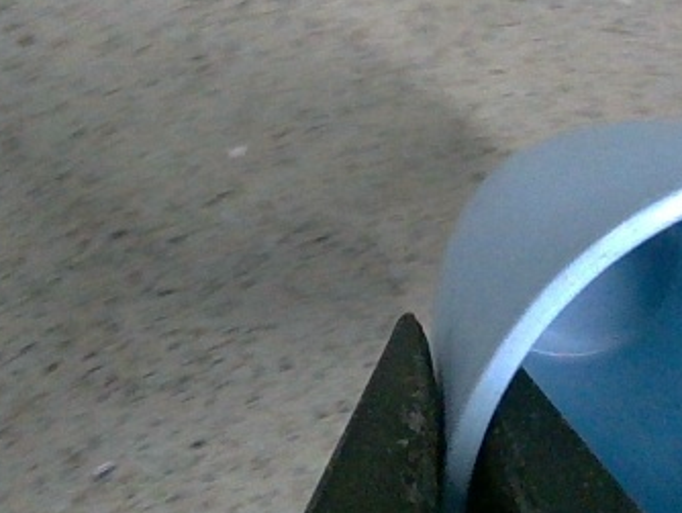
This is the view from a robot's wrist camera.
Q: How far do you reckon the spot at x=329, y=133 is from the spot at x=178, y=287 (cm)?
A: about 5.8cm
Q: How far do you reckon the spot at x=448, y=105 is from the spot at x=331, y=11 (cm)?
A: about 4.3cm
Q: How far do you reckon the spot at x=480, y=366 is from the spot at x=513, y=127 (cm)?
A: about 17.9cm
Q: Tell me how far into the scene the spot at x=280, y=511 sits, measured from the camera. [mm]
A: about 204mm
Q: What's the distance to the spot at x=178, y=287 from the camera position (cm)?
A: about 19.8cm
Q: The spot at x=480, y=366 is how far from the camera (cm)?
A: about 7.6cm
